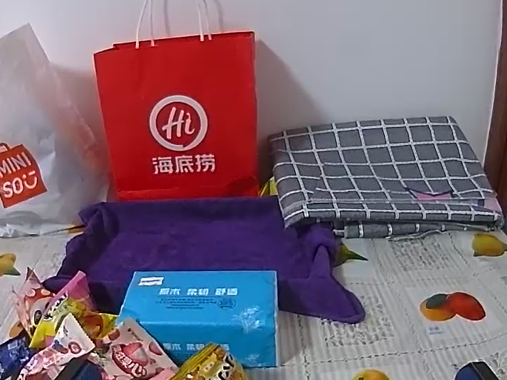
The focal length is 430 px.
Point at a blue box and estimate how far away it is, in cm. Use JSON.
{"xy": [186, 309], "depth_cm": 39.4}
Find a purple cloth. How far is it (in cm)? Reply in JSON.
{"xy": [198, 234], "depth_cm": 61.3}
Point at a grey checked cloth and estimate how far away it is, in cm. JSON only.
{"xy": [368, 178], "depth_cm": 65.0}
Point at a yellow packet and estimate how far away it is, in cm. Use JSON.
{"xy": [209, 378], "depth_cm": 33.5}
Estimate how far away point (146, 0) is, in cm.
58.2
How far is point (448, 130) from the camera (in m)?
0.71
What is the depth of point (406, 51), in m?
0.67
